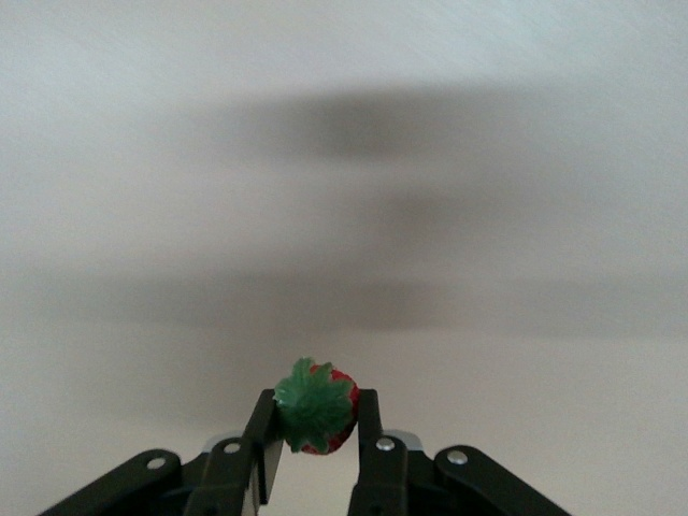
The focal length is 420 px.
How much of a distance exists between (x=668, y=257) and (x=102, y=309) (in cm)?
36.1

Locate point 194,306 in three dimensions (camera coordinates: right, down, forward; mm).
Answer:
(-106, 33, 289)

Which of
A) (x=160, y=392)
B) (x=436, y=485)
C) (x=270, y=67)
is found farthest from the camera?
(x=160, y=392)

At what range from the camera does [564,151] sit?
0.656ft

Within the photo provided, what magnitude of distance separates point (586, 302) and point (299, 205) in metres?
0.17

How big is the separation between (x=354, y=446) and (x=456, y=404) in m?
0.09

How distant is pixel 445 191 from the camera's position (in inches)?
8.68

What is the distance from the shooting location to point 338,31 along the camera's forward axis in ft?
0.65

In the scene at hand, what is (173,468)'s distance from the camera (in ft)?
0.35

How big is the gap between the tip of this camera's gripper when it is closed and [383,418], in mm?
147

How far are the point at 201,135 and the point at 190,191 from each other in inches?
1.40

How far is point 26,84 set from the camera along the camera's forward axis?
0.801 feet

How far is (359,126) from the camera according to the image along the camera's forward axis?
21.7 cm

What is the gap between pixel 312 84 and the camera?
212mm

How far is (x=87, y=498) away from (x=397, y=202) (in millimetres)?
182

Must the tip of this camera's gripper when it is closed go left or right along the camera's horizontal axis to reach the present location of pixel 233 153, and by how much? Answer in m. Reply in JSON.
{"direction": "left", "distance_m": 0.053}

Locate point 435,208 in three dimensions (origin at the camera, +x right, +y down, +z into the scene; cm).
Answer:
(4.8, -2.8, 22.6)

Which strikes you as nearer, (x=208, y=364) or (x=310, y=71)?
(x=310, y=71)

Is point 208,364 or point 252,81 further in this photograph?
point 208,364

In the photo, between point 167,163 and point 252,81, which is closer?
point 252,81

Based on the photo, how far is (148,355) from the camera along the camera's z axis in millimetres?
318

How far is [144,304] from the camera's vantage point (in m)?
0.30

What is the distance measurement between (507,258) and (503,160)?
0.05 m

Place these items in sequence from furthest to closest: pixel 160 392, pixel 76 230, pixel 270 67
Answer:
pixel 160 392 → pixel 76 230 → pixel 270 67

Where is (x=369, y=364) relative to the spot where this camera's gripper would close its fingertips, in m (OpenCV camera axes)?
(0.026, 0.011, 0.115)

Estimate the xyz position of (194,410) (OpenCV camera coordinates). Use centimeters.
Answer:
(-12.3, 12.1, 33.4)

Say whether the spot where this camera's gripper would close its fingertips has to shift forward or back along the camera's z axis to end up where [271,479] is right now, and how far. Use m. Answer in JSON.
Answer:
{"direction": "back", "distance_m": 0.030}
